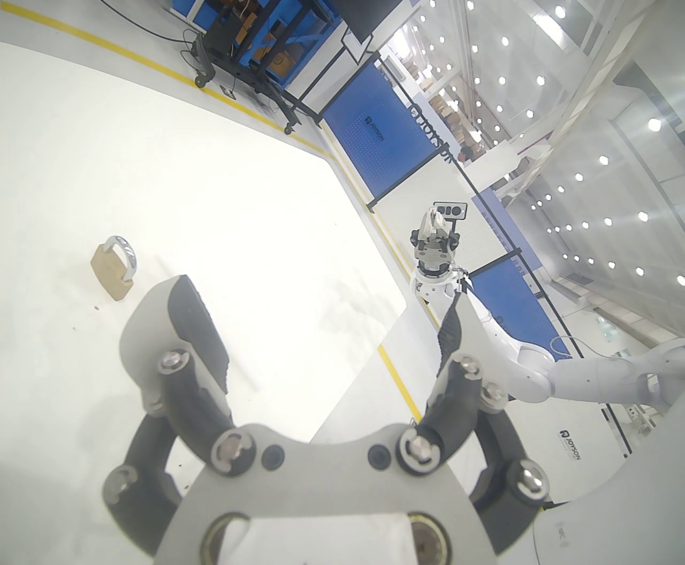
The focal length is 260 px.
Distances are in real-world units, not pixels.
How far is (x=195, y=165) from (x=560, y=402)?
395.8 cm

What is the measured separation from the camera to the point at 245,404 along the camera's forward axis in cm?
28.6

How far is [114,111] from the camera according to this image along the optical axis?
32.8 cm

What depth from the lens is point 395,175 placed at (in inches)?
128.07

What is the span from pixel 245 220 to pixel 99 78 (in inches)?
11.23

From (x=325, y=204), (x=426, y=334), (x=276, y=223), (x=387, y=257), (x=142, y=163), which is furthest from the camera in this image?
(x=387, y=257)

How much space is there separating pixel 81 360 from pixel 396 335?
2.176 metres

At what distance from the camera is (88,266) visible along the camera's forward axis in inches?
8.98

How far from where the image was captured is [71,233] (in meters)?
0.228

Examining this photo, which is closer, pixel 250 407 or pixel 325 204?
pixel 250 407

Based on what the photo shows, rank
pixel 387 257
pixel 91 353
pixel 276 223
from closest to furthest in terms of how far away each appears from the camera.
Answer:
1. pixel 91 353
2. pixel 276 223
3. pixel 387 257

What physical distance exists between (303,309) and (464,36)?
715.9cm

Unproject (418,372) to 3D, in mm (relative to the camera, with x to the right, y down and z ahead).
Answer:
(722, 762, 2152)

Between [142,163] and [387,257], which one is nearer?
[142,163]

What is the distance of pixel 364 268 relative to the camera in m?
0.749

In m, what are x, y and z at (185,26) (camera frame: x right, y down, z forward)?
(-1.347, -2.330, 2.132)

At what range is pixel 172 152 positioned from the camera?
0.376m

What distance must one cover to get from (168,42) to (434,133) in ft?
8.946

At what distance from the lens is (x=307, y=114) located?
3513 millimetres

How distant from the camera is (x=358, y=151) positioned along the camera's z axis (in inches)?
134.87

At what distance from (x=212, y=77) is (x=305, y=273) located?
2038 mm

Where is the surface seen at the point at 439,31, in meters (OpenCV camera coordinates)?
(2.185, -5.161, 4.909)

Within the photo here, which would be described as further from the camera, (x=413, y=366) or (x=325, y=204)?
(x=413, y=366)
